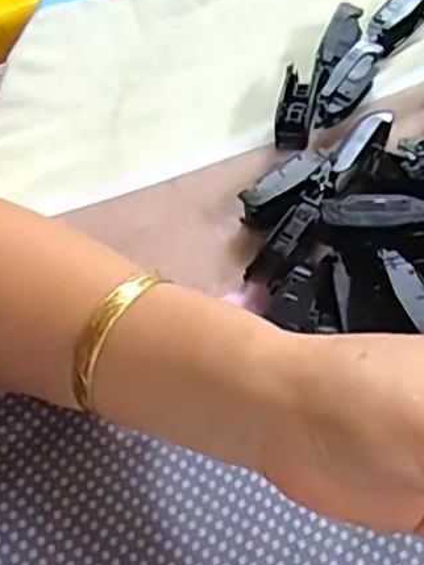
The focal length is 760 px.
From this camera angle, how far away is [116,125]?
387 mm

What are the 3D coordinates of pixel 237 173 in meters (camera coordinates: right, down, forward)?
(0.012, -0.052, 0.364)

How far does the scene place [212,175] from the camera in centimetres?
36.5

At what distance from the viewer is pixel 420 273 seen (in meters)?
0.310

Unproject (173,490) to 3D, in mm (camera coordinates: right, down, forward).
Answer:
(-15, 81, 293)

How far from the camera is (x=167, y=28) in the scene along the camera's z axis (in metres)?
0.422

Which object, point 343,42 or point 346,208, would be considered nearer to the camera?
point 346,208

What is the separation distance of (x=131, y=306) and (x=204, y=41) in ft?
0.713

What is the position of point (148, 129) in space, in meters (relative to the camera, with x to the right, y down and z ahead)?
(-0.033, -0.078, 0.386)

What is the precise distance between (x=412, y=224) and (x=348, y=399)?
138mm

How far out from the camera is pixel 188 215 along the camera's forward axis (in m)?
0.353

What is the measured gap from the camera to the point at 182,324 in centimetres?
23.6

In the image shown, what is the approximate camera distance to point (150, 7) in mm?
431

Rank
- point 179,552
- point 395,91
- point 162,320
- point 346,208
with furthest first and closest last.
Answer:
1. point 395,91
2. point 346,208
3. point 179,552
4. point 162,320

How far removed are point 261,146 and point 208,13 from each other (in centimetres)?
10.1

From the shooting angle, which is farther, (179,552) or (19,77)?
(19,77)

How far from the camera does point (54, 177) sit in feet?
1.224

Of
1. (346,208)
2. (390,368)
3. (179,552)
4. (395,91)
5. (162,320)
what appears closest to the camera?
(390,368)

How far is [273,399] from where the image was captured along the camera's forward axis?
0.215m

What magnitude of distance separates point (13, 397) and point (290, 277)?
0.127 metres

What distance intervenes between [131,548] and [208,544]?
0.096 feet

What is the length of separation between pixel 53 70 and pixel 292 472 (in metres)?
0.273
